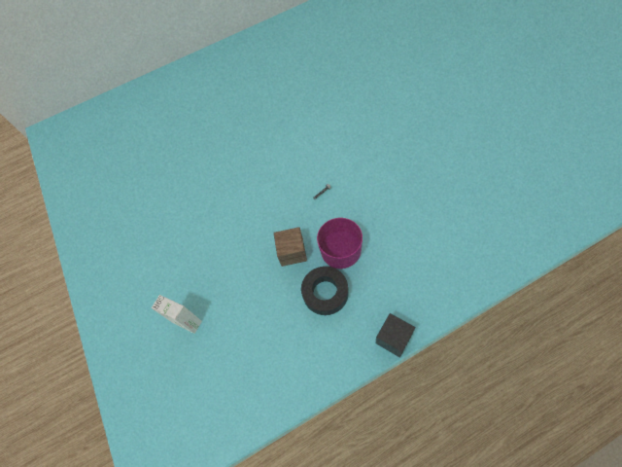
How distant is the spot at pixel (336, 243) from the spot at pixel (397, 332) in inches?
6.0
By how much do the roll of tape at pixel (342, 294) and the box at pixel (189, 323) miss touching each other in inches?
5.4
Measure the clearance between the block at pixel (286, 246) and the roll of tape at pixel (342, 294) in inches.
0.9
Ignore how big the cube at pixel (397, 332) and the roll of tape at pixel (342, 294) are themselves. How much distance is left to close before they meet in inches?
2.2
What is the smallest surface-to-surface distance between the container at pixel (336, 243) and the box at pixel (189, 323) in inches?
7.0
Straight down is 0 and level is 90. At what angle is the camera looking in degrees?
29
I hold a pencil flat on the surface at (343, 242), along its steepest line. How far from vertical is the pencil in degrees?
90
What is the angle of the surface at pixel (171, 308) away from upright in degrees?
90
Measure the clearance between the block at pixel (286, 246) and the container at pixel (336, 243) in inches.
0.7
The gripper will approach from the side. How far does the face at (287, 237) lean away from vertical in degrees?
90
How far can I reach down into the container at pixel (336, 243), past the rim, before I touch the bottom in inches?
1.3
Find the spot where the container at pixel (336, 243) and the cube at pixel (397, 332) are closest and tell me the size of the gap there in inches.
3.4
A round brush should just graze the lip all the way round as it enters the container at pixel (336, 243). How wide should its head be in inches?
2.3
